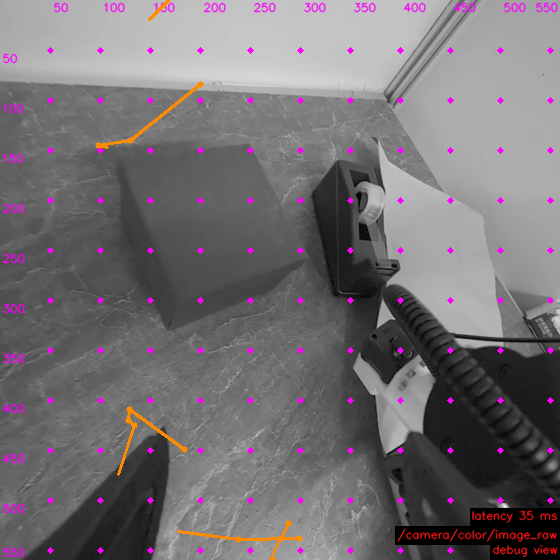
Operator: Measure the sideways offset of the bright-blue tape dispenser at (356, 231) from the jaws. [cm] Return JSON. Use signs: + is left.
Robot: {"left_cm": -9.7}
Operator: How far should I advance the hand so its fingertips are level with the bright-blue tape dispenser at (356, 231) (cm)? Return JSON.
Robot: {"answer_cm": 29.4}
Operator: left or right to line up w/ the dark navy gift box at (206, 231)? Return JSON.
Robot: {"answer": "left"}
